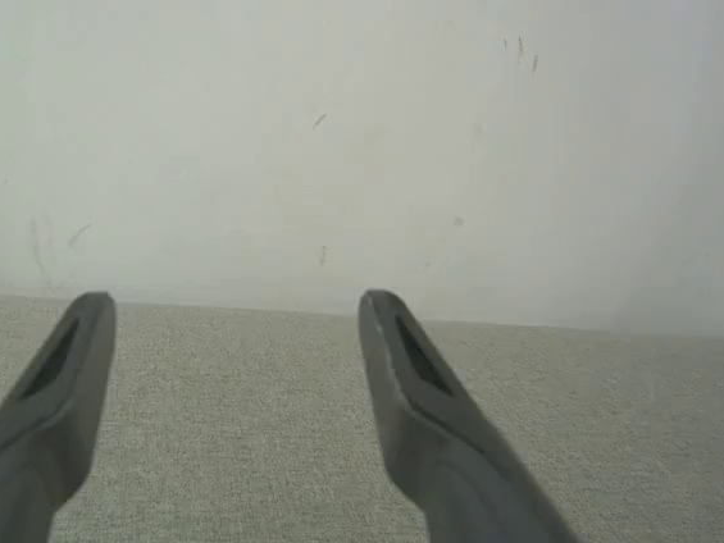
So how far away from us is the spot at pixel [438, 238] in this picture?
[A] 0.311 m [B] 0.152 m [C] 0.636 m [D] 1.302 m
C
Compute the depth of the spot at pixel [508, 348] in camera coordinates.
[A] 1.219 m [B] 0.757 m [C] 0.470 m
C
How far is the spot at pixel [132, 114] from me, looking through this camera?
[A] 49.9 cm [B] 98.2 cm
A
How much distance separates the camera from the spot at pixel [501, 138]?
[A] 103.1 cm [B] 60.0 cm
B
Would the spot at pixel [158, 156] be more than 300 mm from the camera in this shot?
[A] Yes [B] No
A
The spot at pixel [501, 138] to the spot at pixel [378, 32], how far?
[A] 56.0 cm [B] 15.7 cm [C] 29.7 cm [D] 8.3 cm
B
